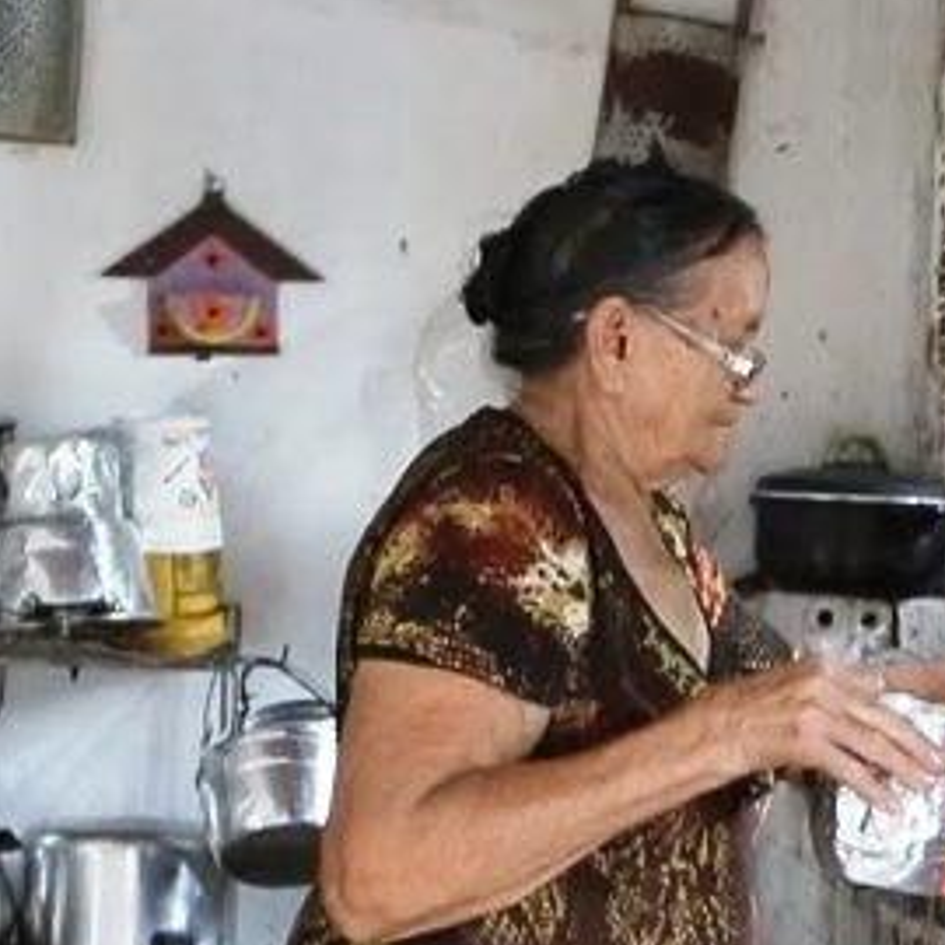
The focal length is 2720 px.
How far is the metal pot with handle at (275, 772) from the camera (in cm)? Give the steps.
Opposite edges: (286, 660), (242, 883)
Real size: about 31.2 cm
Size in pixels = sqrt((286 - 242)^2 + (883 - 660)^2) = 227 px
Depth = focal length * real size / size in pixels = 2720 * 31.2 / 227 = 373.9 cm
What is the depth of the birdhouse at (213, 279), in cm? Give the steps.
Opposite edges: (150, 235), (278, 352)
Real size: about 26.0 cm
Size in pixels = sqrt((278 - 150)^2 + (352 - 235)^2) = 173 px
Depth = focal length * real size / size in pixels = 2720 * 26.0 / 173 = 408.8 cm
